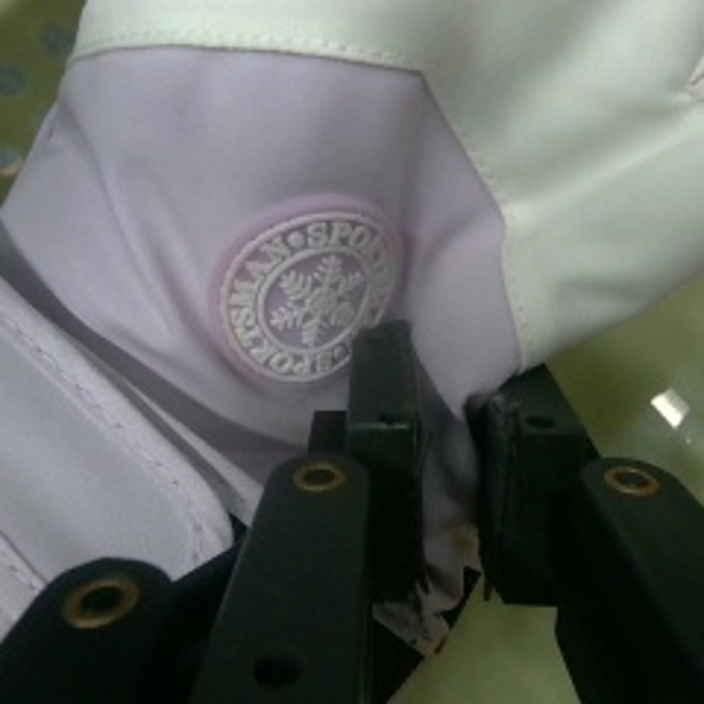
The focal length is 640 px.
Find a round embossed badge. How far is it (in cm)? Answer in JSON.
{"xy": [309, 286], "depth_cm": 8.2}
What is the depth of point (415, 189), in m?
0.08
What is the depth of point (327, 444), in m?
0.08
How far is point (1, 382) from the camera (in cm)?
7.6
